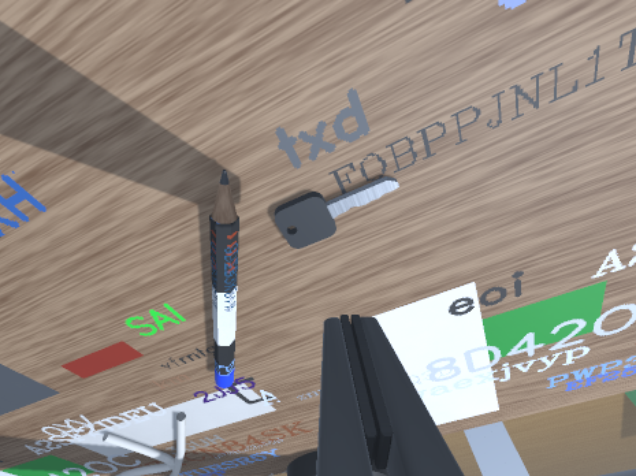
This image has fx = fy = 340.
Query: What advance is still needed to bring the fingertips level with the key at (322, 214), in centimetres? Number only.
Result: 4.4
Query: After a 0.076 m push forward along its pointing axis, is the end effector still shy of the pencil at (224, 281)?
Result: no
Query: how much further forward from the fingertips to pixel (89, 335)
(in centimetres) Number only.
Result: 5.7
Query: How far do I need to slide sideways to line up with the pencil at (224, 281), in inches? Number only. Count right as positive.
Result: -1.6
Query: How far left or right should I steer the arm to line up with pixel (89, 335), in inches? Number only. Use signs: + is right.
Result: -4.5
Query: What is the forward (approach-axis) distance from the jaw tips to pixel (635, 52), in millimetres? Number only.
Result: 42
